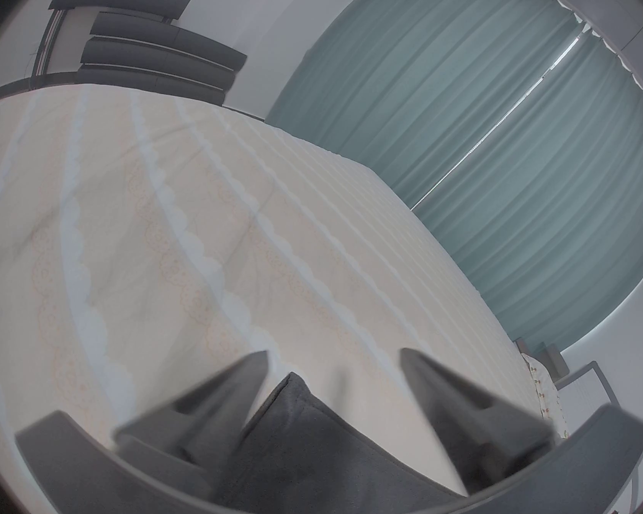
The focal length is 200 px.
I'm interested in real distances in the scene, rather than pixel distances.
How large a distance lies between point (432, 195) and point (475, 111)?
63.9 centimetres

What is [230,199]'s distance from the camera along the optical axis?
0.176 m

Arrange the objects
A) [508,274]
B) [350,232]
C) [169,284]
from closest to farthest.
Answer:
[169,284] → [350,232] → [508,274]

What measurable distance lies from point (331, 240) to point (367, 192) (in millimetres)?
400

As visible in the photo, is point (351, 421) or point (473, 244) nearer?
point (351, 421)

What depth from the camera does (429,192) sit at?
1156mm

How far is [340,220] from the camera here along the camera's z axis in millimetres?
299

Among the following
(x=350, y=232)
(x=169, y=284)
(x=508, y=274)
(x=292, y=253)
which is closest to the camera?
(x=169, y=284)

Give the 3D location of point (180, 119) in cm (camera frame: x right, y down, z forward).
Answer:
(-19.8, -18.7, 20.6)

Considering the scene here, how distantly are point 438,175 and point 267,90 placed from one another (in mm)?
1636

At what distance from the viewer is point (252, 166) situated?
9.62 inches

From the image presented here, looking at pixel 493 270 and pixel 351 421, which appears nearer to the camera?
pixel 351 421

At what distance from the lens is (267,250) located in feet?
0.542

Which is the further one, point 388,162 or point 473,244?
point 388,162

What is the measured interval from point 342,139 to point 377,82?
0.511 meters

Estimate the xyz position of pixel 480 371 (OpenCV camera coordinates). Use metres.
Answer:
(0.297, 0.219, 0.272)

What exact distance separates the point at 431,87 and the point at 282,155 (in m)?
1.367

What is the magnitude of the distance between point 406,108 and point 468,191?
0.698m

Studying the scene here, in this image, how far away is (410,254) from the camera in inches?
16.84

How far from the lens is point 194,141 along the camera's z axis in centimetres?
19.8

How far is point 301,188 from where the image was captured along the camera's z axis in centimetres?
28.8

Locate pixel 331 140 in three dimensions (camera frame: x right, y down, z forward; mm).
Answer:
(69, -919, 1425)

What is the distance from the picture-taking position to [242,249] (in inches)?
5.87
